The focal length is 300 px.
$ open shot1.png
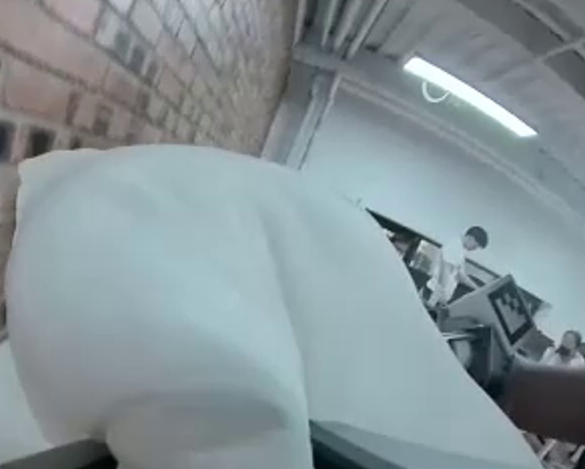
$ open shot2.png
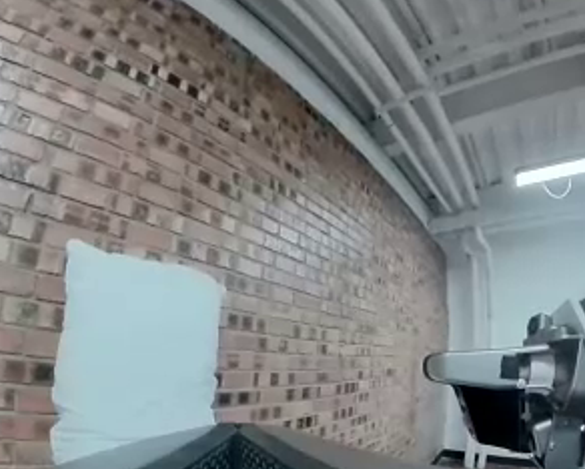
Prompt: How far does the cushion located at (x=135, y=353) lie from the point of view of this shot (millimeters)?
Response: 435 millimetres

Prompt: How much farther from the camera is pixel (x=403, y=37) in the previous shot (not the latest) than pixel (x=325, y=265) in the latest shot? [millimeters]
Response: 1393 millimetres

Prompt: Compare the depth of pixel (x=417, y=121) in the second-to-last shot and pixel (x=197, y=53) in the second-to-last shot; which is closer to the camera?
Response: pixel (x=197, y=53) in the second-to-last shot

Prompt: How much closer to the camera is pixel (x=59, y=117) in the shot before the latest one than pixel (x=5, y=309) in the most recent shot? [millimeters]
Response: 87 millimetres

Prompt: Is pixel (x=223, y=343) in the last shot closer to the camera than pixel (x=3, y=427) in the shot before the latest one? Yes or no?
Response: no

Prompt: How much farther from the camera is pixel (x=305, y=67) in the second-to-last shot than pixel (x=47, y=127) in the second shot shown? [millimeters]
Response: 2502 millimetres

